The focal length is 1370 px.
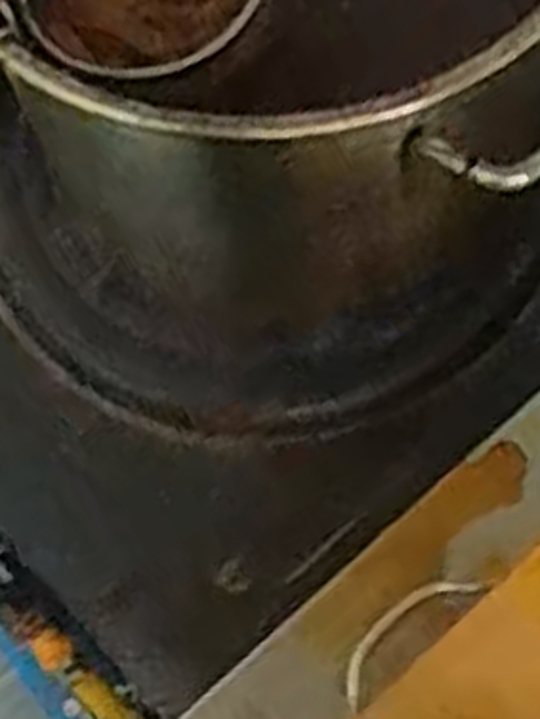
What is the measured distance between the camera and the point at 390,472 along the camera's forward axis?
77.9 cm

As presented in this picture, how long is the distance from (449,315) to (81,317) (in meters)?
0.209

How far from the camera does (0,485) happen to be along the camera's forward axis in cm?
80.4

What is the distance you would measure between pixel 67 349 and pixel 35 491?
85 millimetres

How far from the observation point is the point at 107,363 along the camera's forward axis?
0.785m

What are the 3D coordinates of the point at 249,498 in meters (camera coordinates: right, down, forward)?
(-0.012, 0.079, 0.776)

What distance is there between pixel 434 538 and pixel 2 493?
27.6 cm

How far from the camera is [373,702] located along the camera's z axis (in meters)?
0.610

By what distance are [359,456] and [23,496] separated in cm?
19.7

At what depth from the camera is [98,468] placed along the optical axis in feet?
2.593

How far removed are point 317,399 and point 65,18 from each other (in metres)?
0.255

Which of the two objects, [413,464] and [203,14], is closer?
[203,14]

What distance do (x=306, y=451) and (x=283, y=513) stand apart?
3.9 centimetres

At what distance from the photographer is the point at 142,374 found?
782 mm

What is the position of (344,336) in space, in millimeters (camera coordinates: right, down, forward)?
(41, -13, 754)

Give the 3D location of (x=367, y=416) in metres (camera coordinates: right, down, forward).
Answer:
(0.055, 0.032, 0.769)

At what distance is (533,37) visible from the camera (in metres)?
0.537

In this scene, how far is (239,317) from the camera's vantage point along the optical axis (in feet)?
2.504

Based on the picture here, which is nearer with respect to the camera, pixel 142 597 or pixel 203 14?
pixel 203 14

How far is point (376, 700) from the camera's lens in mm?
608

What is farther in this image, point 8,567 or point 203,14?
point 8,567
